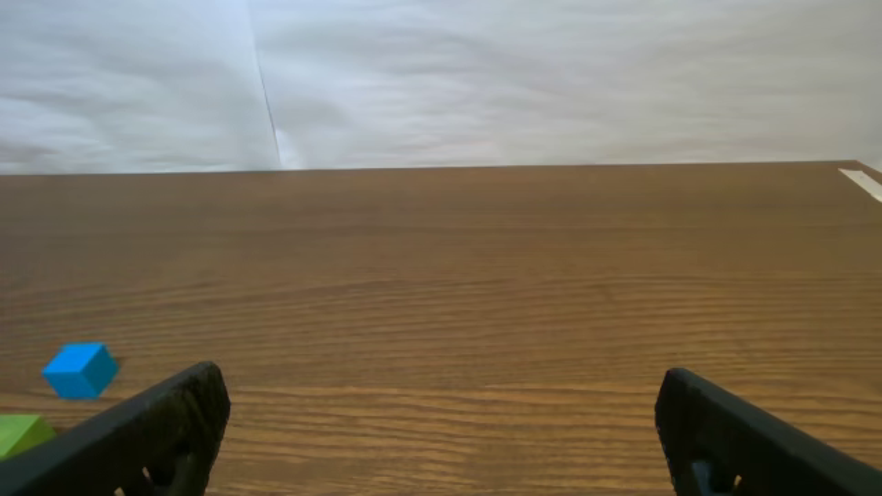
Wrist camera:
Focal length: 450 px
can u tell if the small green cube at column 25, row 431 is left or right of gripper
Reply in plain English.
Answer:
Confirmed: left.
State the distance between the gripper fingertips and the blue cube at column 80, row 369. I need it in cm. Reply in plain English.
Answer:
The fingertips are 31.6 cm from the blue cube at column 80, row 369.
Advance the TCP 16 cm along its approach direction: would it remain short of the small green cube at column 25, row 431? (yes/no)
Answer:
No
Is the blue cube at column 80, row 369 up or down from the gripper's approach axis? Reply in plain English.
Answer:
In the gripper's frame, pointing straight at the blue cube at column 80, row 369 requires the gripper to move down.
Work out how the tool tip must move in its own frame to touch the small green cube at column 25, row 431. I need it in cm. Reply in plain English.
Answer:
In the tool frame, the offset from the fingertips to the small green cube at column 25, row 431 is 23.9 cm left, 13.8 cm down and 10.0 cm forward.
